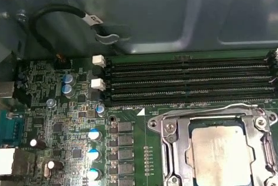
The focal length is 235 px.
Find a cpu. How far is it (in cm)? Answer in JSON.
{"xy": [218, 155], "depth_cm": 17.1}
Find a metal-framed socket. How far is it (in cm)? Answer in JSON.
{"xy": [169, 141], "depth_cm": 17.9}
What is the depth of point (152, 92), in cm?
19.5
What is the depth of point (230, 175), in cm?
16.7
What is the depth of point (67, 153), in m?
0.18
